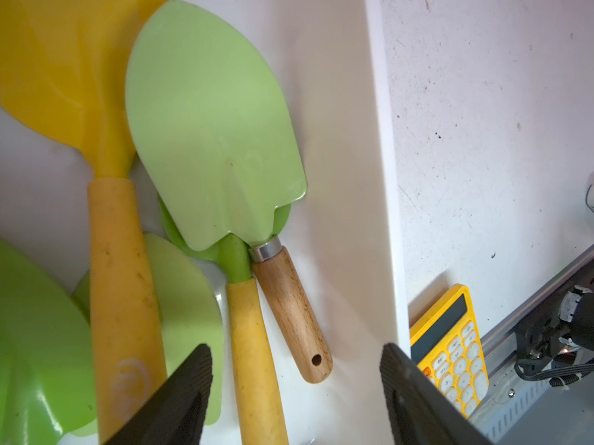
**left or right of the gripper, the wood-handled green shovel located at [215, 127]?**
Left, as far as I can tell.

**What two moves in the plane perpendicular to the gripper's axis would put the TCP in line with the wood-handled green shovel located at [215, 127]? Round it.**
Go 4 cm to the left and 7 cm up.

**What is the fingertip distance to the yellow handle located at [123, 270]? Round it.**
Something like 7 cm.

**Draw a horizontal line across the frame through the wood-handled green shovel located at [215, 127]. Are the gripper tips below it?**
Yes.

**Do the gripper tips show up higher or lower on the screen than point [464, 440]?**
In the photo, the gripper tips appear higher than point [464, 440].

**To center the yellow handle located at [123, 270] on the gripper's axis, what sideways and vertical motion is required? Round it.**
The in-plane displacement from the gripper axis to the yellow handle located at [123, 270] amounts to 7 cm to the left and 3 cm up.

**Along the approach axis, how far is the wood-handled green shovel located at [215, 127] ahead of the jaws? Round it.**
Still 6 cm.

